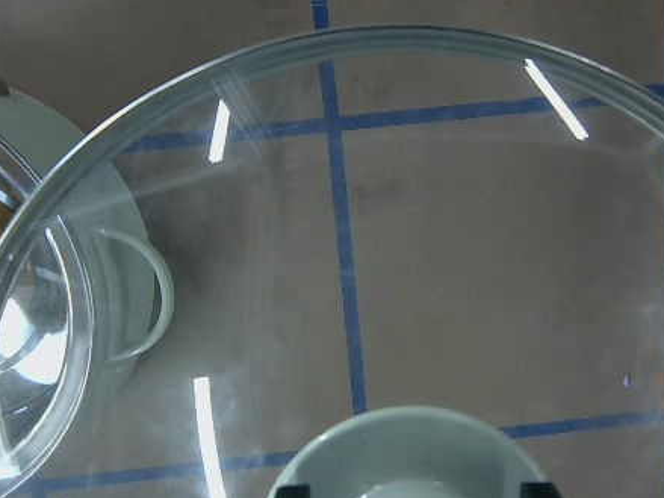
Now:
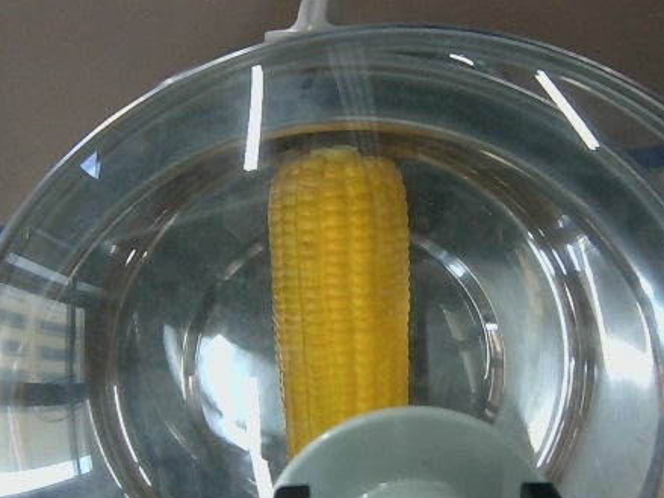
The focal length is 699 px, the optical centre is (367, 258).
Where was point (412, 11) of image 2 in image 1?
[12, 36]
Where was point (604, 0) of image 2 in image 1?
[147, 30]
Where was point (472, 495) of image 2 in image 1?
moved
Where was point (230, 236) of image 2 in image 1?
out of view
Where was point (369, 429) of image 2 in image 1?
moved
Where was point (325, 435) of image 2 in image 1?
moved
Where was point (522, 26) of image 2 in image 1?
[91, 47]
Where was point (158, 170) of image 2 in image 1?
out of view
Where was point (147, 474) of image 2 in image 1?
out of view
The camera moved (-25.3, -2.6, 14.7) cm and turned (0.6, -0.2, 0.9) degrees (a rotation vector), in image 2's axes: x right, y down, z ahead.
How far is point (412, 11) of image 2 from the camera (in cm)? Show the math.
Match in image 1: (12, 36)
Lens distortion: small
With the camera's turn undone = (12, 36) rotated by (-0.6, 0.2, -0.9) degrees = (13, 50)
Parallax in x = 13 − 412 = -399 px
Pixels from centre = 13 − 367 = -354 px
Depth = (focal length × move right − pixels from centre × move ahead) / parallax = (699 × (-25.3) − (-354) × 14.7) / (-399) = (-17684.7 − (-5203.8)) / (-399) = -12480.9 / (-399) = 31.3 cm
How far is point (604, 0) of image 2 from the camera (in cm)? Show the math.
Match in image 1: (147, 30)
Lens distortion: small
With the camera's turn undone = (147, 30) rotated by (-0.6, 0.2, -0.9) degrees = (147, 42)
Parallax in x = 147 − 604 = -457 px
Pixels from centre = 147 − 367 = -220 px
Depth = (focal length × move right − pixels from centre × move ahead) / parallax = (699 × (-25.3) − (-220) × 14.7) / (-457) = (-17684.7 − (-3234)) / (-457) = -14450.7 / (-457) = 31.6 cm
